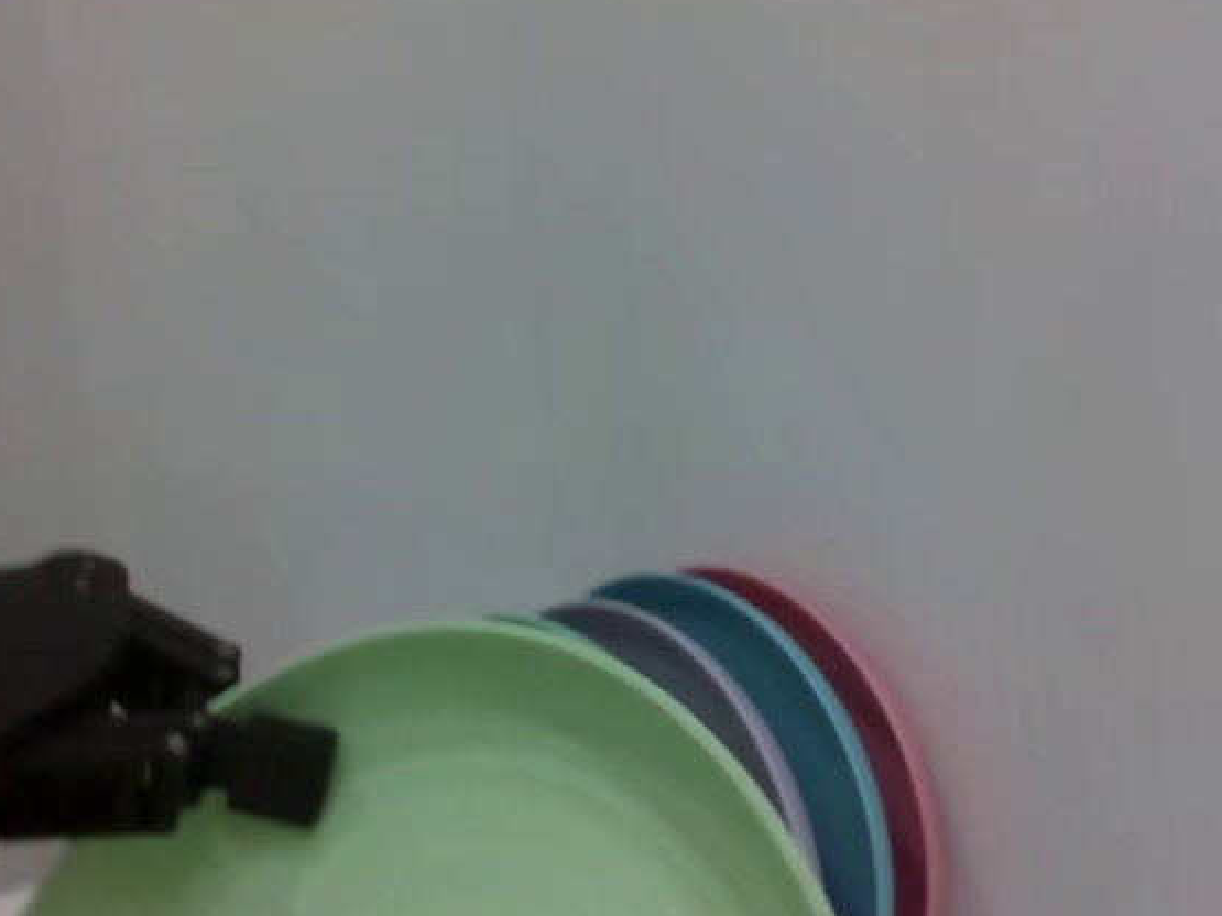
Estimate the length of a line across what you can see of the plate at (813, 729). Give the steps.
True span ≈ 13.4 cm
Edge pixels: (665, 575), (893, 891)
Span in the image = √((893 - 665)² + (891 - 575)²) = 390 px
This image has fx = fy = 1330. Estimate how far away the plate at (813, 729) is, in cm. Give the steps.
Distance = focal length × true span / span in the image = 1330 × 13.4 / 390 = 45.7 cm
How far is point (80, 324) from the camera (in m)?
0.868
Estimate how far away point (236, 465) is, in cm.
76.6
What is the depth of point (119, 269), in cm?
82.8
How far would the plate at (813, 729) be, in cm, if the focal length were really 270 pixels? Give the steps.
Distance = focal length × true span / span in the image = 270 × 13.4 / 390 = 9.3 cm
